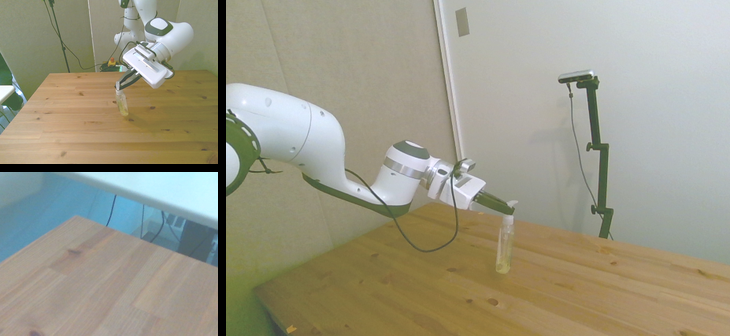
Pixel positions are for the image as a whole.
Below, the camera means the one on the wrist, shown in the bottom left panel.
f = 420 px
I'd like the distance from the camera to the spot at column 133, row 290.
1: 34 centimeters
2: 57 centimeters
2
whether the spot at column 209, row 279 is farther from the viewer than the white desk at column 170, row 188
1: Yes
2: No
2
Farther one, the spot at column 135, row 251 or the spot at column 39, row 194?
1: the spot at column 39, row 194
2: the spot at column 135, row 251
1
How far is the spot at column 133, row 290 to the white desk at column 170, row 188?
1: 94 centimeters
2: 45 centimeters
2
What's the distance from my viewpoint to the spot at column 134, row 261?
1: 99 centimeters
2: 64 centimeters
2
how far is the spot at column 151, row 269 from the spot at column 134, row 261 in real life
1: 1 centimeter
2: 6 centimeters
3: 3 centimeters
3
